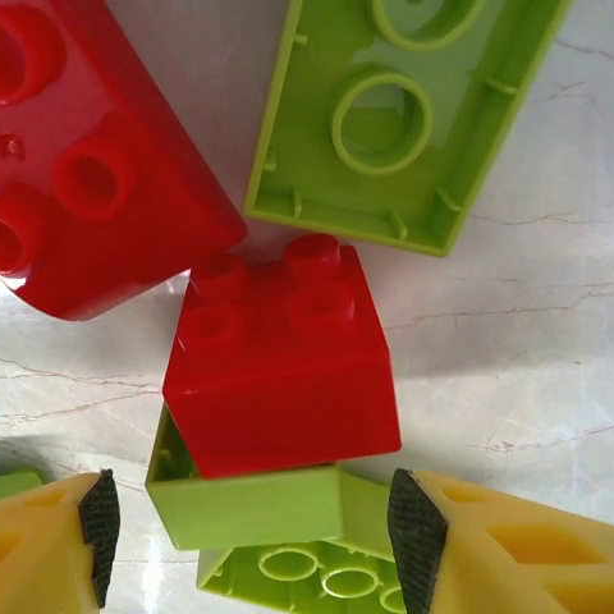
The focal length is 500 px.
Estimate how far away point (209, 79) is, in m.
0.076
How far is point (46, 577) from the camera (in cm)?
6.2
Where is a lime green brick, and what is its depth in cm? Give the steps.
Pixel: (283, 505)
Edges: (148, 470), (341, 535)
Size in pixels = sqrt((341 - 148)^2 + (535 - 470)^2) = 204 px
True size: about 3.6 cm
Depth = focal length * true size / size in pixels = 500 * 3.6 / 204 = 8.8 cm
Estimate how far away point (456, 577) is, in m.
0.066
